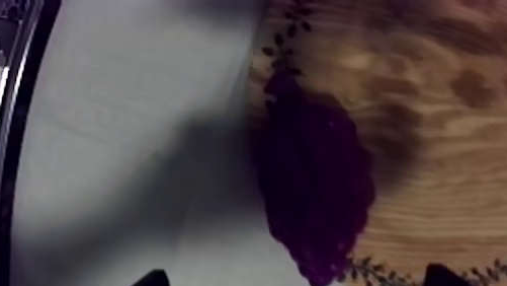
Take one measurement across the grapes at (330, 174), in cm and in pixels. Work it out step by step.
Actual size ≈ 6.4 cm
Edges: (260, 187), (369, 167)
Size in pixels = √((369 − 260)² + (187 − 167)²) = 111 px
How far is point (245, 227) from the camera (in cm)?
25.9
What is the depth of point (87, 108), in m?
0.221
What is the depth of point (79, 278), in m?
0.251
